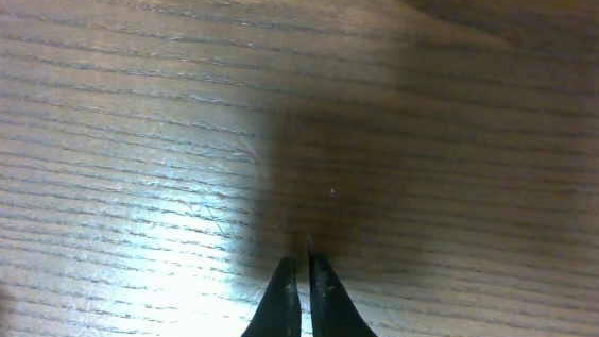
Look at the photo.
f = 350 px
Check: pixel column 224, row 219 nearer than 6 centimeters to camera? Write 1 for yes and 0 for no.
Answer:
0
How far does pixel column 418, row 191 sit from pixel column 372, row 59? Tell me briefly.
Answer:
Roughly 3.9 centimeters in a straight line.
the depth at pixel column 113, row 296? Tell me briefly.
Answer:
I'd say 10.5 centimeters.
Work out how far pixel column 575, row 73 is from the camera's viewpoint. Tell me briefly.
Answer:
I'd estimate 9.1 centimeters.
Estimate the camera's range to pixel column 372, row 59. Tell me briefly.
Answer:
Around 9.1 centimeters.
